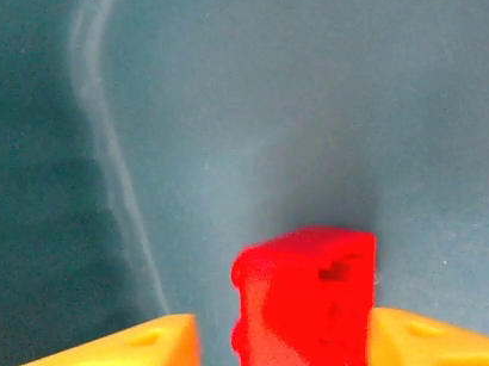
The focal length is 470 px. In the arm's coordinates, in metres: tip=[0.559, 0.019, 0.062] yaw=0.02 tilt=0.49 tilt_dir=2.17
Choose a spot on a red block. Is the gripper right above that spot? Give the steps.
Red block: pixel (304, 281)
Spot straight below the gripper: (283, 332)
Gap right in the picture ~ 0.004 m
Gap up in the picture ~ 0.011 m
Picture right, in the arm's axes = (cos(yaw), sin(yaw)) = (cos(0.02), sin(0.02)) = (1.000, 0.020)
Picture up, in the arm's axes = (-sin(yaw), cos(yaw)) = (-0.020, 1.000)
Move = gap right * picture right + gap up * picture up = 0.004 * (1.000, 0.020) + 0.011 * (-0.020, 1.000) = (0.004, 0.011) m
Goal = tip + move = (0.559, 0.019) + (0.004, 0.011) = (0.563, 0.030) m
Distance to move = sqrt(0.004**2 + 0.011**2) = 0.012 m
Lined up (within 0.02 m)? 0.012 < 0.02, so yes
